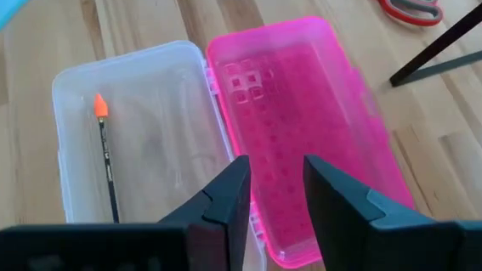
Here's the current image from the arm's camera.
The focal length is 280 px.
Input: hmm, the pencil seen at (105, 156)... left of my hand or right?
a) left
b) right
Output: a) left
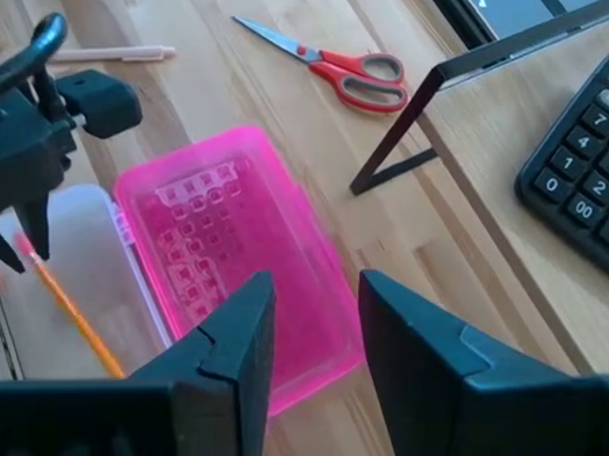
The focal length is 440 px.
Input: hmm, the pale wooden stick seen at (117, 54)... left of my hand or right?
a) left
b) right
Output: a) left
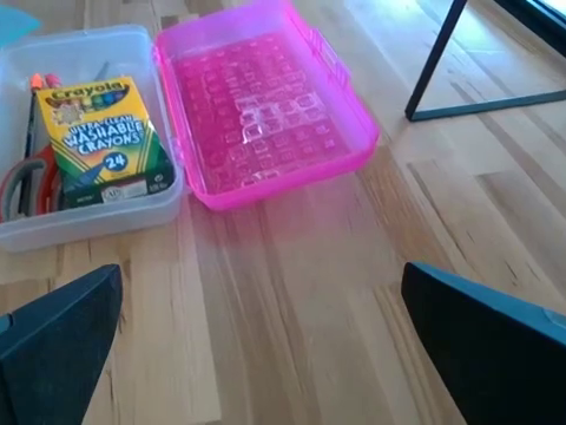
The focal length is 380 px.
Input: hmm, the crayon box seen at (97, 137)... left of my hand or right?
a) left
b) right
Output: a) left
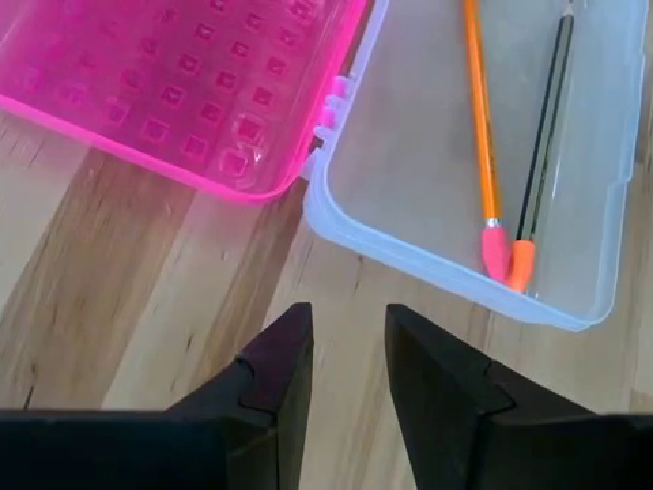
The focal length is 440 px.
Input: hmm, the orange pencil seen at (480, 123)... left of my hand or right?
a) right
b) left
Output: a) right
